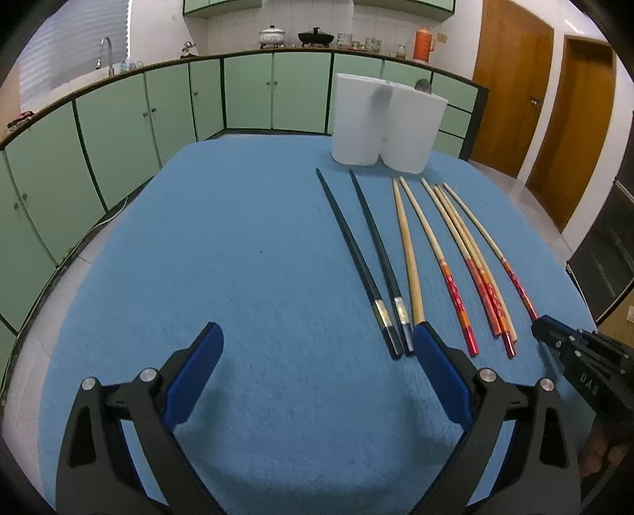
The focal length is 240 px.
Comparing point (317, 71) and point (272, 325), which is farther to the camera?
point (317, 71)

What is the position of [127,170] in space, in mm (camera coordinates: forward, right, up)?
(1002, -1095, 514)

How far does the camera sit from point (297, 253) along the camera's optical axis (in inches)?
7.56

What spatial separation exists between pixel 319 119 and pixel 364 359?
6.504 ft

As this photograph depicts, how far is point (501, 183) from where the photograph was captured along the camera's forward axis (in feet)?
5.724

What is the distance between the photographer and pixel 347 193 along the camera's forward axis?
26.0cm

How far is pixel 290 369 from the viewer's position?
0.127 metres

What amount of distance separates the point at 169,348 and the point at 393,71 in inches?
76.40

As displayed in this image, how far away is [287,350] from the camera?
0.136 meters

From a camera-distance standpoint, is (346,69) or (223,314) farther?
(346,69)

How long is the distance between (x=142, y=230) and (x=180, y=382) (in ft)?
0.658

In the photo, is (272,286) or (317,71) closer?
(272,286)

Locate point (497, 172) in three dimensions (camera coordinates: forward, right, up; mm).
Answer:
(1971, 1920, 943)

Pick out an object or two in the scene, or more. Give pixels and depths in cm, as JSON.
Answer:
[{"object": "tabletop", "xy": [238, 246], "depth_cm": 19.3}, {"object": "chopsticks", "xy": [409, 256], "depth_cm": 19.1}]

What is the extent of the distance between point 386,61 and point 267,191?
176.1 cm

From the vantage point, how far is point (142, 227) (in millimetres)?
203

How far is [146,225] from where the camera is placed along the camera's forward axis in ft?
0.677

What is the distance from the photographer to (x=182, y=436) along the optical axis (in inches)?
3.54
